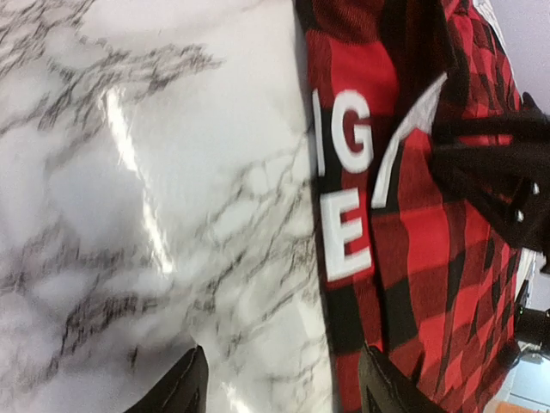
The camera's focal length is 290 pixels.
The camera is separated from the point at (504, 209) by 13.7 cm.
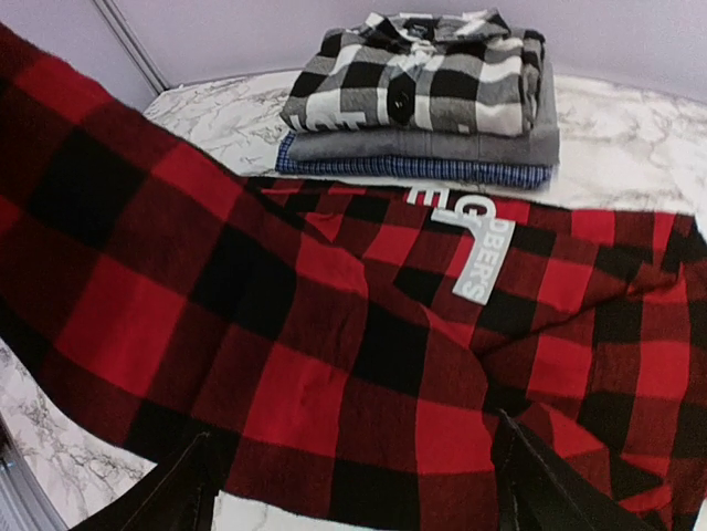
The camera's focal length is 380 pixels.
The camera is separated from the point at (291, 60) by 58.6 cm.
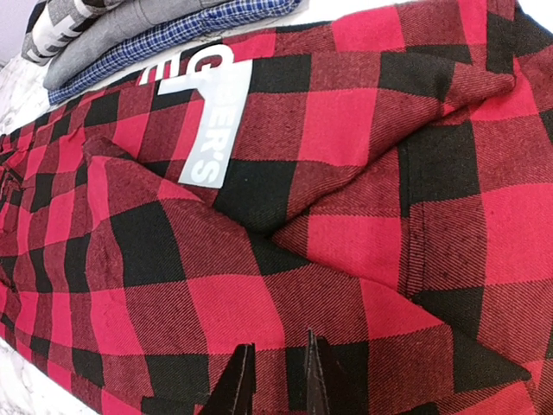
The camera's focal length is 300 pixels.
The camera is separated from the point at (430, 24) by 12.2 cm.
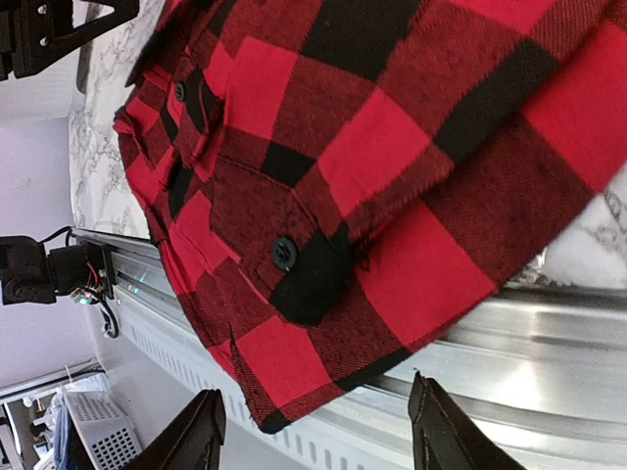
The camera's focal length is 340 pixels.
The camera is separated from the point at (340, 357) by 12.8 cm.
